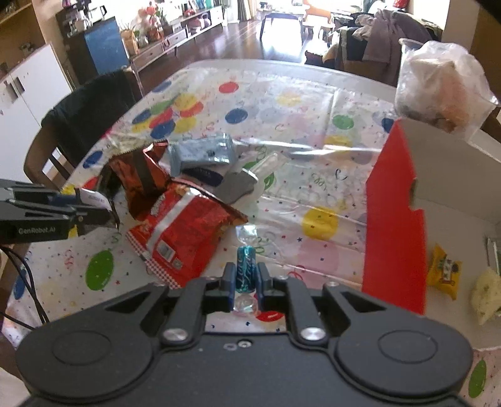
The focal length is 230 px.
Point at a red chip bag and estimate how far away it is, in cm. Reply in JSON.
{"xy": [176, 240], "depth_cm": 22.1}
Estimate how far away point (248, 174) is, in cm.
28.3
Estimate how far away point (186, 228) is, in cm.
22.5
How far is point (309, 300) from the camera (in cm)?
7.7
